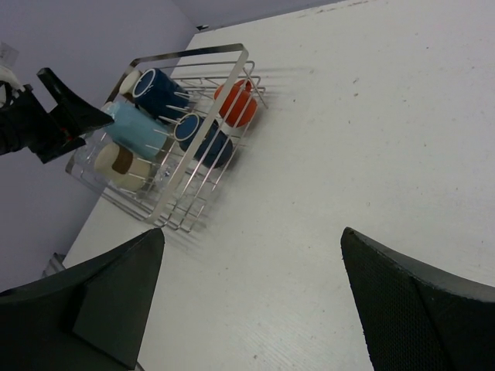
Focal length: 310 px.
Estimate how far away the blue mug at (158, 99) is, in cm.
63.5
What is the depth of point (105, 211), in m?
0.710
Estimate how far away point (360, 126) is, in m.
0.411
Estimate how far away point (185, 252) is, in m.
0.498
